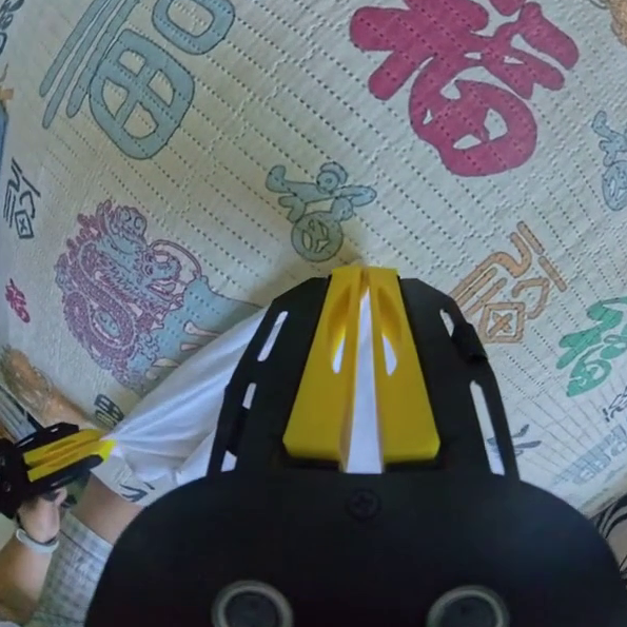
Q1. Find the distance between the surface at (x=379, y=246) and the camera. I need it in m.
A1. 0.150m

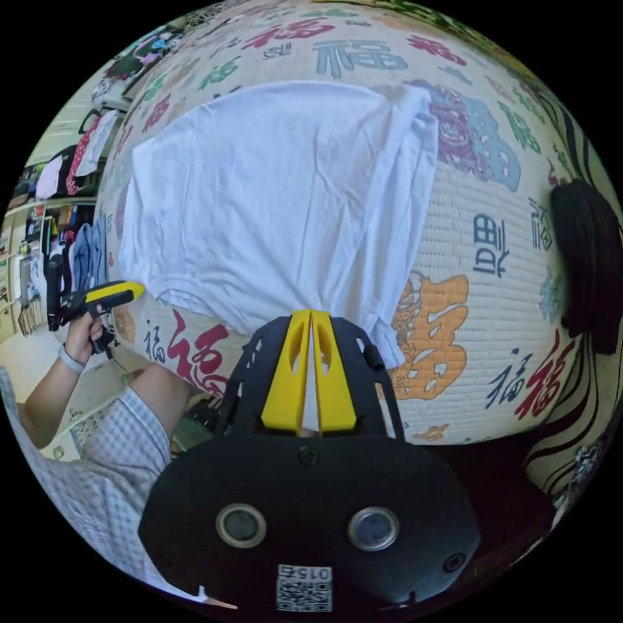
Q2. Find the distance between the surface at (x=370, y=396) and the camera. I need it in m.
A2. 0.066m

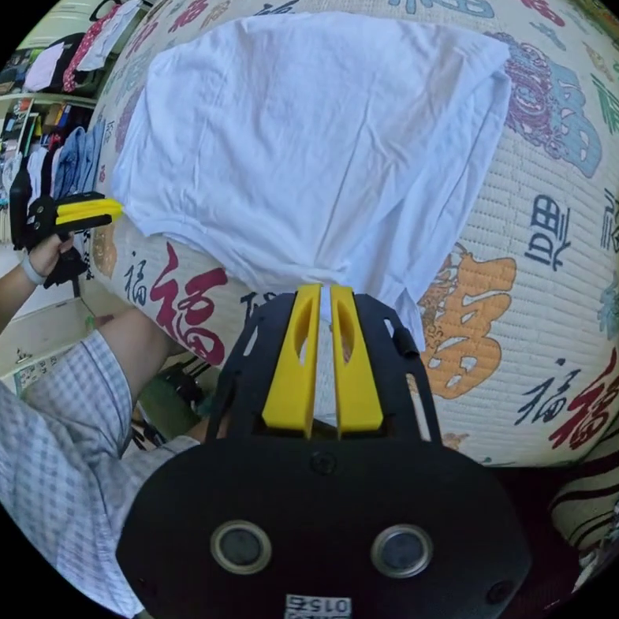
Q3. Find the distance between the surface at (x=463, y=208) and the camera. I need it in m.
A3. 0.151m

